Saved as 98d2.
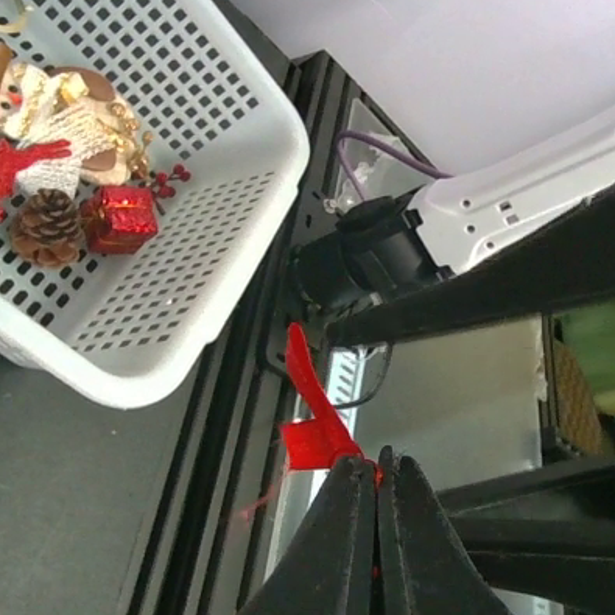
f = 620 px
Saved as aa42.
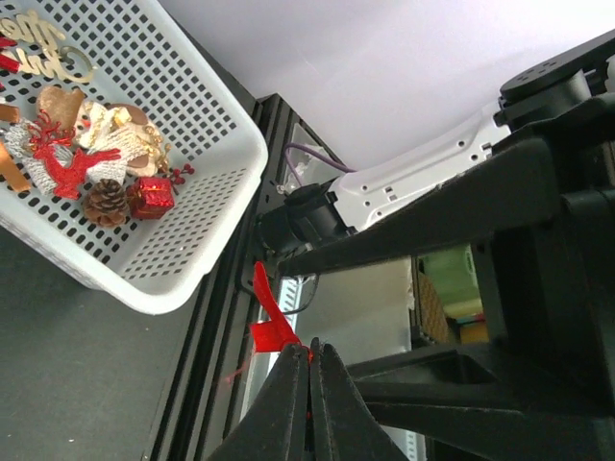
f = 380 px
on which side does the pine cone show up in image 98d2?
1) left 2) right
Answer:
1)
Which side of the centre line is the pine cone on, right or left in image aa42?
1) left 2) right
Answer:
1)
